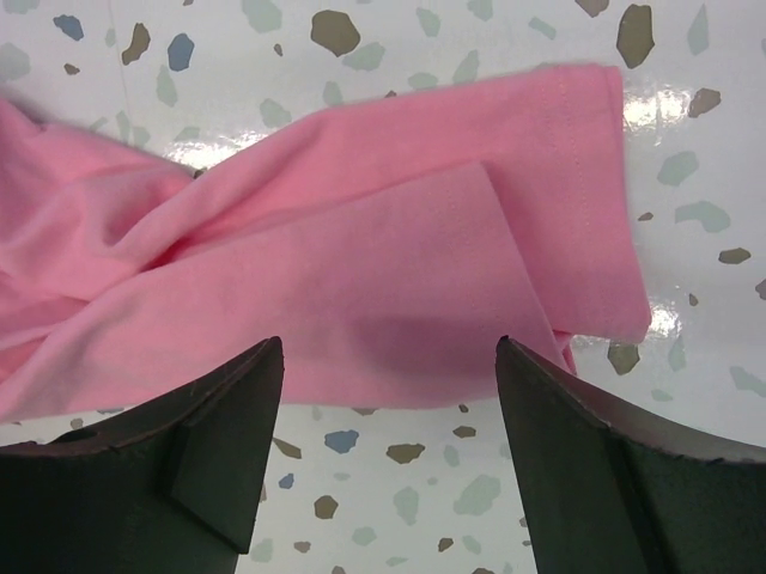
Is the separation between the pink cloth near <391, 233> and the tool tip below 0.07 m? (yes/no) Yes
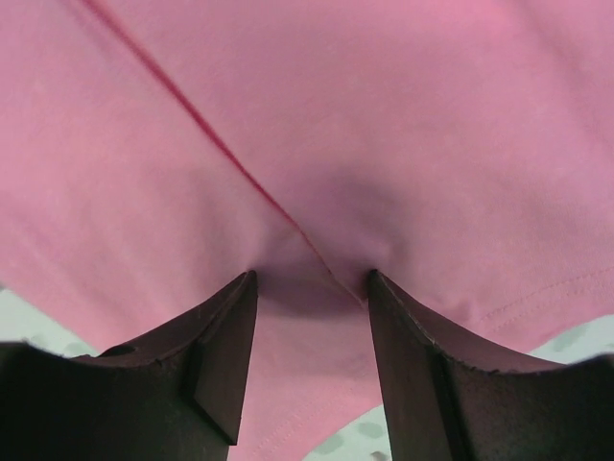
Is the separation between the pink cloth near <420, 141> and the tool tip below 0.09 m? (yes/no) Yes
